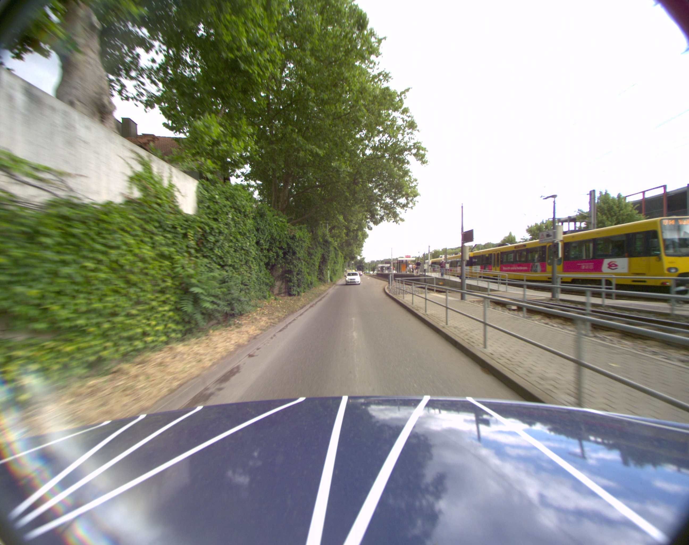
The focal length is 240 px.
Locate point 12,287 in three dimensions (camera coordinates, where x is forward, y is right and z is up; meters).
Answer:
(2.39, -3.29, -0.12)

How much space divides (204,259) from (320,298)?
977 cm

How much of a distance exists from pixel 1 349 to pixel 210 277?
3.38 meters

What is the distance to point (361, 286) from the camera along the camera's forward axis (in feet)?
84.0

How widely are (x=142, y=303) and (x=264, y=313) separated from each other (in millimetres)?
4907

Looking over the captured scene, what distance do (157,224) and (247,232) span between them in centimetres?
302

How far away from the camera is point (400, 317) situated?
27.7ft

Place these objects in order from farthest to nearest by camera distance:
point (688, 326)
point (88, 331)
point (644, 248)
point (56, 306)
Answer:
point (644, 248), point (688, 326), point (88, 331), point (56, 306)

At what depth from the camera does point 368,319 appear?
8.28 m

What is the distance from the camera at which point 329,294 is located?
1787 centimetres

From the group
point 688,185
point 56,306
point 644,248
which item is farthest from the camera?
point 688,185

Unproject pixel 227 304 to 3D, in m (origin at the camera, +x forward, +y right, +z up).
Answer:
(5.92, -2.89, -0.71)

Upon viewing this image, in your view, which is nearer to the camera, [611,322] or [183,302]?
[183,302]

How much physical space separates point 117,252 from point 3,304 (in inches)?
49.2

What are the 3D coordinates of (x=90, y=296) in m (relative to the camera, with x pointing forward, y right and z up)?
(3.11, -3.29, -0.27)

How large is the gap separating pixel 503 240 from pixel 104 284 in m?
60.7

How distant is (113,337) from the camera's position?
3381 millimetres

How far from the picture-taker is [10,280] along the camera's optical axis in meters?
2.36

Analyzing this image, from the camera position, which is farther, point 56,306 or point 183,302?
point 183,302

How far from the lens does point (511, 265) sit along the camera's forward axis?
68.7 feet

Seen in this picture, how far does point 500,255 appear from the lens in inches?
893

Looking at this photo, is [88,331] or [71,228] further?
[88,331]

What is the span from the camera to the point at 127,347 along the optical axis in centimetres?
354
